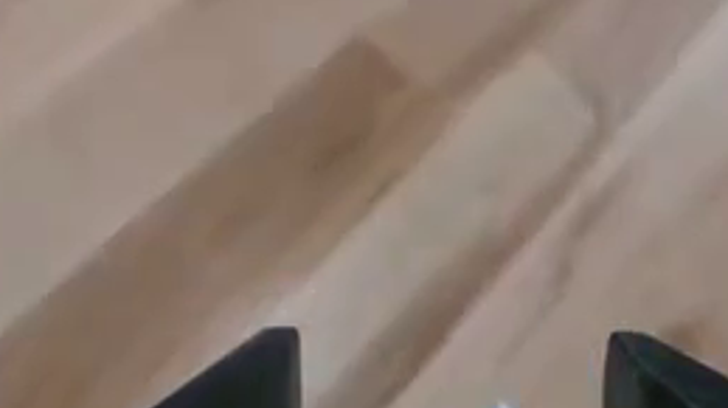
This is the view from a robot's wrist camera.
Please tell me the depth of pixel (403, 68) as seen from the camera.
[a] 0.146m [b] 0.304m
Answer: [b] 0.304m
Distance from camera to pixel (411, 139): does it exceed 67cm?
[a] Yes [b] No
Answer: [b] No
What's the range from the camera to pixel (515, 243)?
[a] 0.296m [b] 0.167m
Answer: [a] 0.296m
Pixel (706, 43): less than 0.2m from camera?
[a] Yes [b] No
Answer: [b] No
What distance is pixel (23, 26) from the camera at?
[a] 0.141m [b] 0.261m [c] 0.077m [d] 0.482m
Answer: [b] 0.261m
